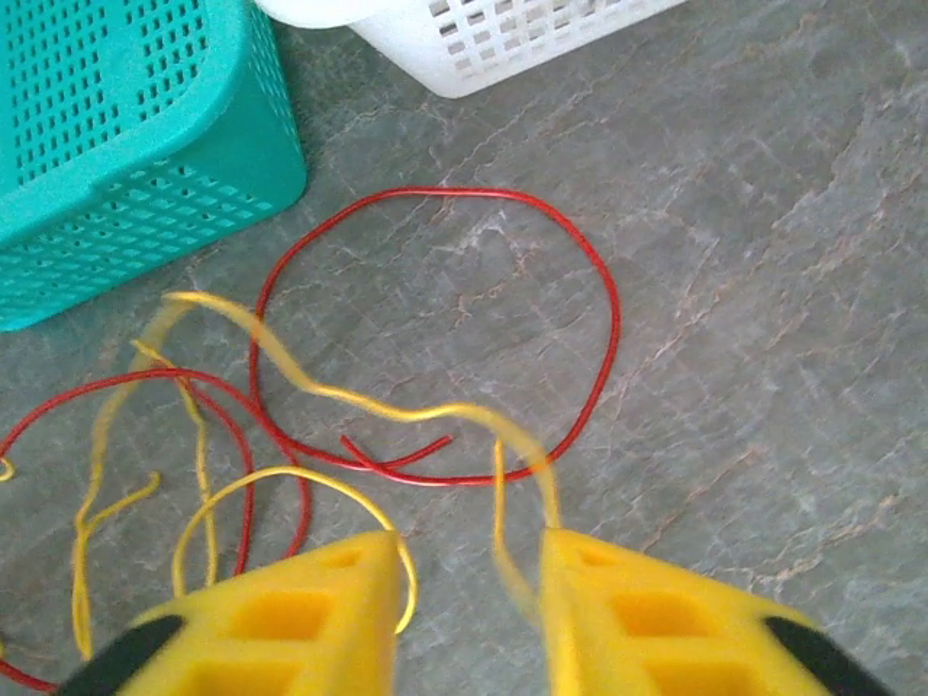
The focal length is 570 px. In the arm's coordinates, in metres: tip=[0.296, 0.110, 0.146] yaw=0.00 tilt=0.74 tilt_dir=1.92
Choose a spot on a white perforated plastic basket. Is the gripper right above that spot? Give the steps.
White perforated plastic basket: at (458, 47)
Spot straight below the gripper: (573, 510)
Offset right in the image ≈ -0.030 m
Offset up in the image ≈ 0.172 m
Image right, in the arm's axes = (cos(yaw), sin(yaw)) = (cos(0.00), sin(0.00)) = (1.000, 0.000)
Image up, in the arm's axes = (-sin(yaw), cos(yaw)) = (0.000, 1.000)
Move = offset right × image right + offset up × image up = -0.030 × (1.000, 0.000) + 0.172 × (0.000, 1.000) = (-0.030, 0.172) m
Target = tip + move = (0.296, 0.110) + (-0.030, 0.172) = (0.266, 0.282) m
Length of the move = √((-0.030)² + 0.172²) = 0.175 m
Lined up (within 0.02 m)? 0.175 ≥ 0.02, so no
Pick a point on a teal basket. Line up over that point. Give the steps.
Teal basket: at (150, 144)
Spot straight below the gripper: (573, 510)
Offset right in the image ≈ -0.108 m
Offset up in the image ≈ 0.110 m
Image right, in the arm's axes = (cos(yaw), sin(yaw)) = (cos(0.00), sin(0.00)) = (1.000, 0.000)
Image up, in the arm's axes = (-sin(yaw), cos(yaw)) = (0.000, 1.000)
Move = offset right × image right + offset up × image up = -0.108 × (1.000, 0.000) + 0.110 × (0.000, 1.000) = (-0.108, 0.110) m
Target = tip + move = (0.296, 0.110) + (-0.108, 0.110) = (0.188, 0.220) m
Length of the move = √((-0.108)² + 0.110²) = 0.154 m
Already lined up (within 0.02 m)? 0.154 ≥ 0.02, so no
